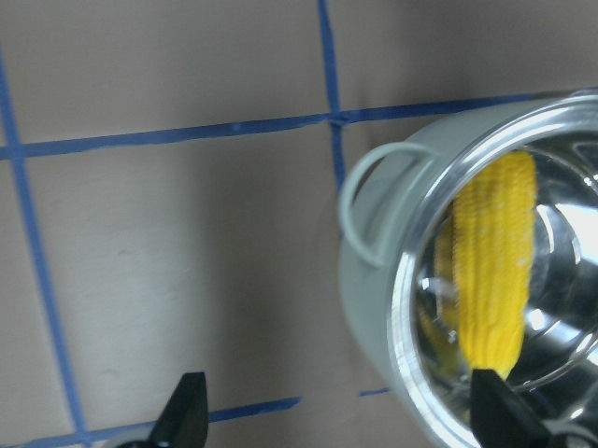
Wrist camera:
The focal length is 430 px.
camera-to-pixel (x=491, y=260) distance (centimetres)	31.8
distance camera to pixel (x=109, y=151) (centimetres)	34.4
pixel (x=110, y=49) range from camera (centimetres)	32.8
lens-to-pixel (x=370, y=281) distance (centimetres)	28.5
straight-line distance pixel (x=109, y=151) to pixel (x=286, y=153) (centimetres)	14.1
